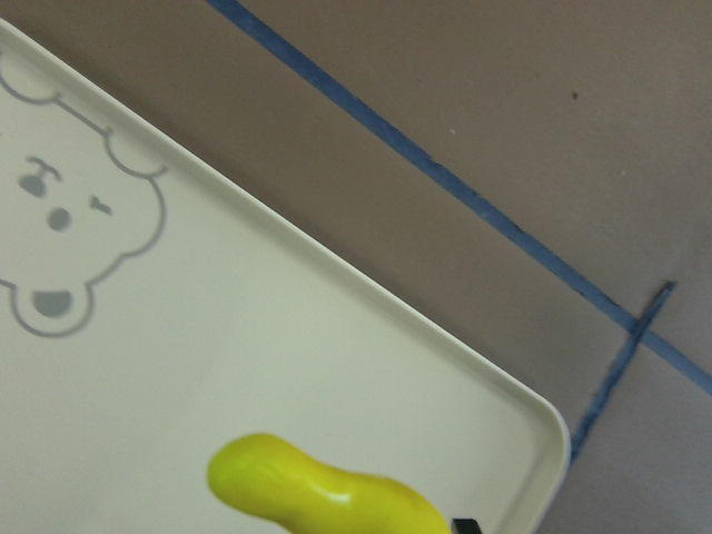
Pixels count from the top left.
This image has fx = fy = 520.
closer one? pixel <546, 361> / pixel <251, 382>
pixel <251, 382>

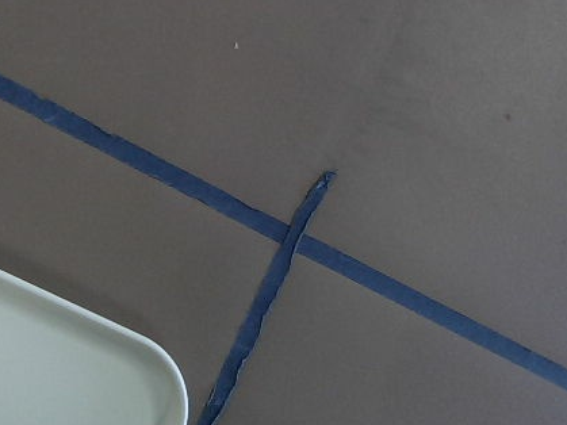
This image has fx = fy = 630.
closer one? pixel <367, 290> / pixel <49, 311>
pixel <49, 311>

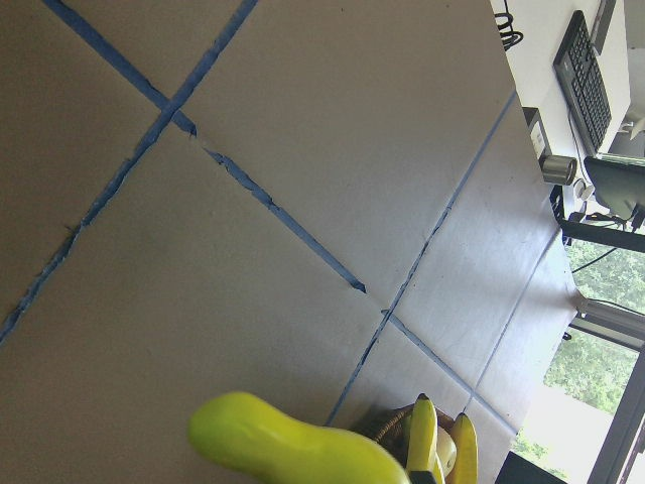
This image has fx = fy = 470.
closer one? pixel <317, 65> / pixel <215, 68>
pixel <215, 68>

